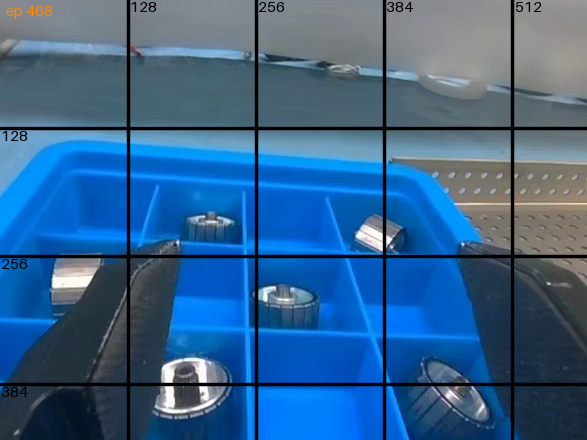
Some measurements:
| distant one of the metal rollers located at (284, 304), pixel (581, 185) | pixel (581, 185) |
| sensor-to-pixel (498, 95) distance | 68.6 cm |
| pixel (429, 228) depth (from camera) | 26.3 cm |
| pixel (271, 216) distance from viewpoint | 28.0 cm |
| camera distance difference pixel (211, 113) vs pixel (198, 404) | 31.5 cm |
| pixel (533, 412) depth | 7.9 cm |
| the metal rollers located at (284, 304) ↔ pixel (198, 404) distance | 6.3 cm |
